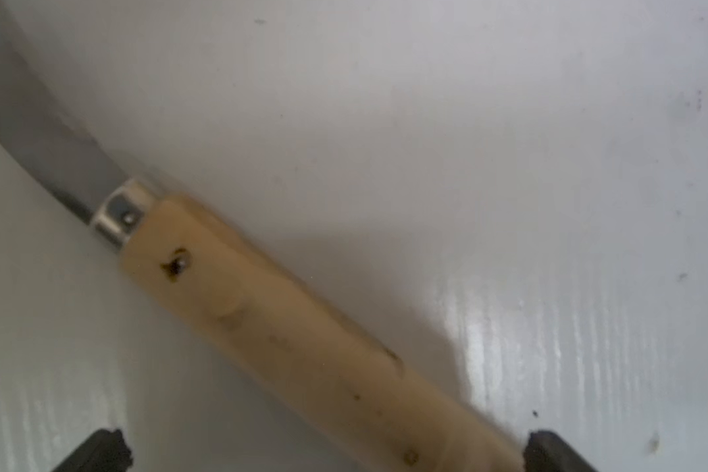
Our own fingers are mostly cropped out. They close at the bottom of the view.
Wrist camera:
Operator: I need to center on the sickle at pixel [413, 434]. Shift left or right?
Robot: Right.
